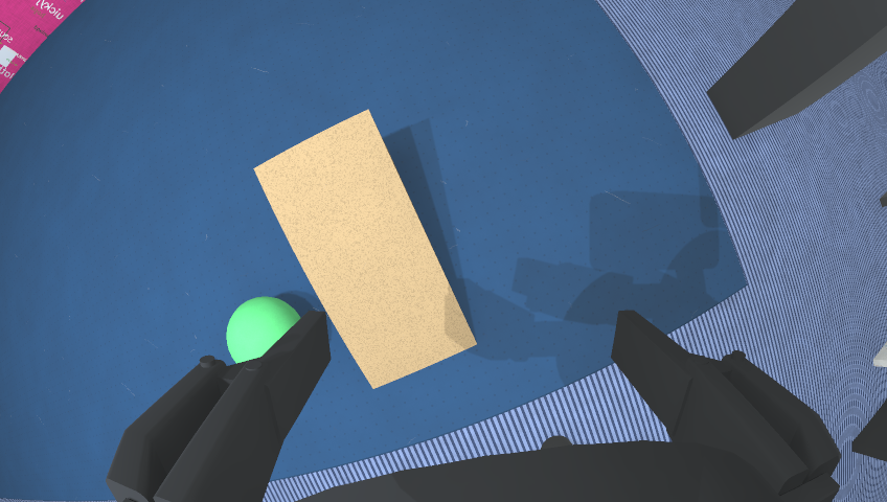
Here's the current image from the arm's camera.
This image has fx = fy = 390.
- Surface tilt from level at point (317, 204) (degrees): 23
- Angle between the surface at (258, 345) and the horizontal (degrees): 20
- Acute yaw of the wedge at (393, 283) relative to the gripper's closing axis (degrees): 65
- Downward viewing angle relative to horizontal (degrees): 81
